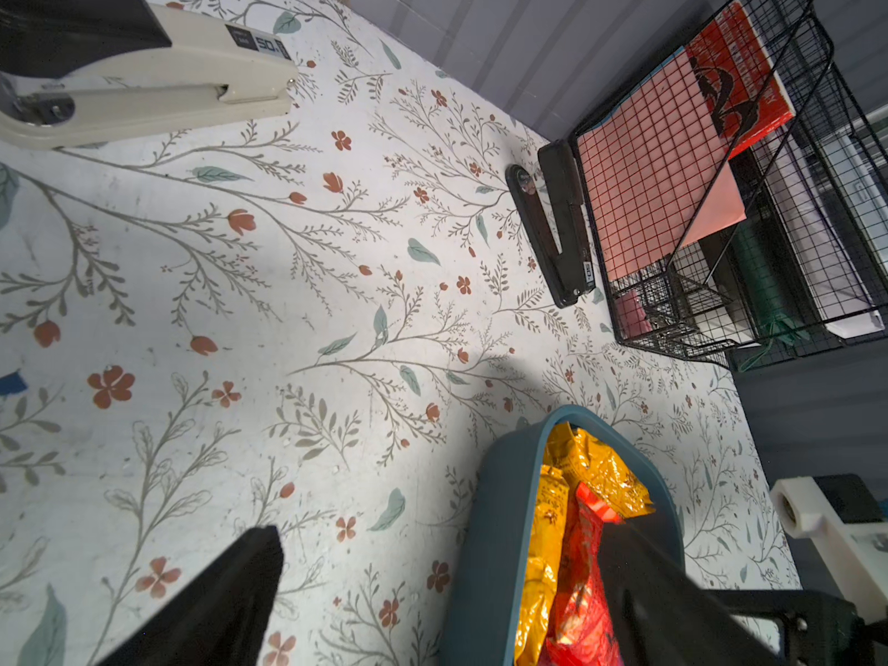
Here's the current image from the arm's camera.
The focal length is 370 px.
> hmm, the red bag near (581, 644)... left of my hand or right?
right
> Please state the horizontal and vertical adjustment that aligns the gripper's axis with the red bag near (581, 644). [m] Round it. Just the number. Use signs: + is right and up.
(0.08, -0.14)
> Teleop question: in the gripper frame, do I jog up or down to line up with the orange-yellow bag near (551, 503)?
down
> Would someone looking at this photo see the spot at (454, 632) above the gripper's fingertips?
no
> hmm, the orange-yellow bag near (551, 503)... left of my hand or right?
right
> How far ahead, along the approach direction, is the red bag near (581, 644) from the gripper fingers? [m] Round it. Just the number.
0.04
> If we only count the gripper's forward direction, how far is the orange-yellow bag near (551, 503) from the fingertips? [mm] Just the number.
89
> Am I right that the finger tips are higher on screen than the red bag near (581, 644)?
yes
